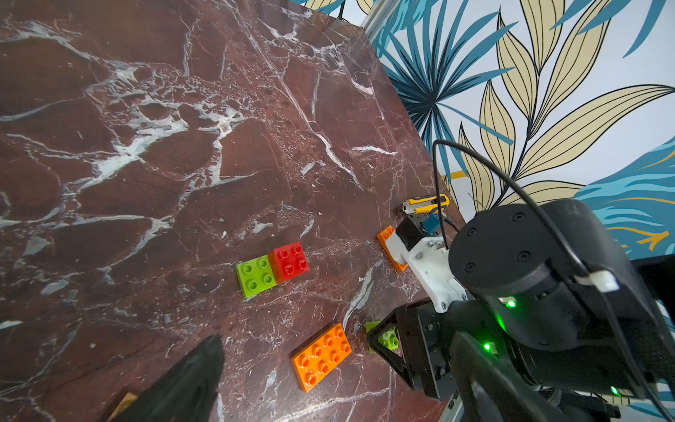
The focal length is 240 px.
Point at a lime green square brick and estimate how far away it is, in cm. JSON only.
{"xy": [256, 280], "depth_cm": 23.9}
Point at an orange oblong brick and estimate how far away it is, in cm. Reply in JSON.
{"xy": [317, 359], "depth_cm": 24.5}
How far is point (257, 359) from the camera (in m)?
0.224
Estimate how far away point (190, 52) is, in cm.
30.3
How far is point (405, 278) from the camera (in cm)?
37.4
